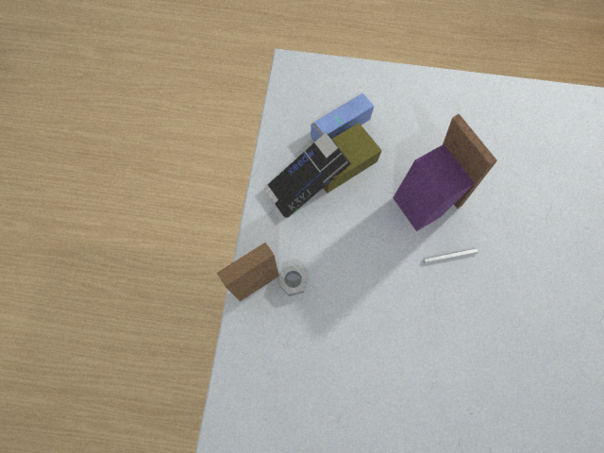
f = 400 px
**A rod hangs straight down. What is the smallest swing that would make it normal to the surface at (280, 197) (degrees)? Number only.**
27

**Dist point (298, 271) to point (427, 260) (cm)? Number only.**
15.9

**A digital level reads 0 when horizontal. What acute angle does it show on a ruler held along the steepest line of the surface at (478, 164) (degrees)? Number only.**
76

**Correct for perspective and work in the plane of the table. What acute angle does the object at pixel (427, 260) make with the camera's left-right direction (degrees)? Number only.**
11

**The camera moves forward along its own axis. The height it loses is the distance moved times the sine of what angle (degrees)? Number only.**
72

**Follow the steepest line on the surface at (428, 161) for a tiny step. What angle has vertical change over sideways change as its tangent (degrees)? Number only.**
0

